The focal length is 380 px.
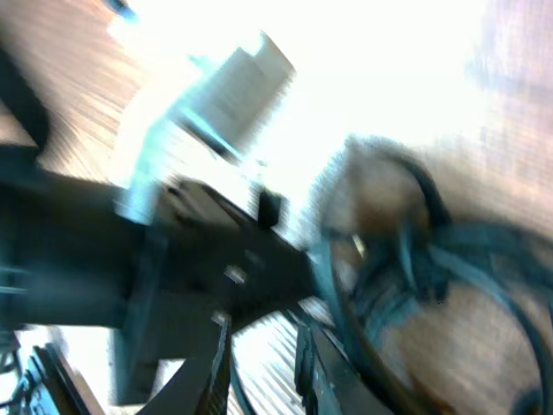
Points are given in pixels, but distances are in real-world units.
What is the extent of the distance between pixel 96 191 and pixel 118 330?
50mm

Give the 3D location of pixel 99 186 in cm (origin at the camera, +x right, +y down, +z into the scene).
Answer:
(-6.6, -0.8, 13.7)

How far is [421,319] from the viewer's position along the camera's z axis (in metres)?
0.193

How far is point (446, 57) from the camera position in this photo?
0.192 meters

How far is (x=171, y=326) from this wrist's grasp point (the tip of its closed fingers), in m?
0.050

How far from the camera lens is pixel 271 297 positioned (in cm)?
16.5

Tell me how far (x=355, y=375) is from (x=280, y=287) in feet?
0.333

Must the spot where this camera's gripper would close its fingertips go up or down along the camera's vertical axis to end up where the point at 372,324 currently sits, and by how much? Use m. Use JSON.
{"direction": "down", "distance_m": 0.030}

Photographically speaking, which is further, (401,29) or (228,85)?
(401,29)

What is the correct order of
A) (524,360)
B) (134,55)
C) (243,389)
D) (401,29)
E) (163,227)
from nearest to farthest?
(163,227) < (524,360) < (401,29) < (243,389) < (134,55)

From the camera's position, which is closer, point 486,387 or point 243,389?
point 486,387

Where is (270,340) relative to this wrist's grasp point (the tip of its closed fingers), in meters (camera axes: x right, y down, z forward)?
(-0.002, 0.053, 0.151)

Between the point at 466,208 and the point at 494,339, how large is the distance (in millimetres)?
62

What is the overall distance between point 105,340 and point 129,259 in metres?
0.278

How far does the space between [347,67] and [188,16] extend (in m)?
0.163

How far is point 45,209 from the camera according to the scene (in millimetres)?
118

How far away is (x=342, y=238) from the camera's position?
220 millimetres

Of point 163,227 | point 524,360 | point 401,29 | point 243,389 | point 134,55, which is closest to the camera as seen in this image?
point 163,227

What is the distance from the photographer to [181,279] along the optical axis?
13.0cm

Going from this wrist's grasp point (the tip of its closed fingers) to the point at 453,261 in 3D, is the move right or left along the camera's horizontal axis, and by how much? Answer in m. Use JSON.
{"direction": "right", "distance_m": 0.088}

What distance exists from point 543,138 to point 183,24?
0.273 meters

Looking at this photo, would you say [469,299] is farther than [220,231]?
Yes

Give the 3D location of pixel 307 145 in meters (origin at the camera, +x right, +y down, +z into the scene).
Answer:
(0.019, -0.039, 0.237)

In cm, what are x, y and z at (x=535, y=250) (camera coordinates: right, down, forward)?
(11.5, 1.9, 16.7)

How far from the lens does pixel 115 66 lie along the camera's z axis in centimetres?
36.7

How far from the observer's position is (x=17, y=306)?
0.375ft

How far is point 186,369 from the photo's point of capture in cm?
6.8
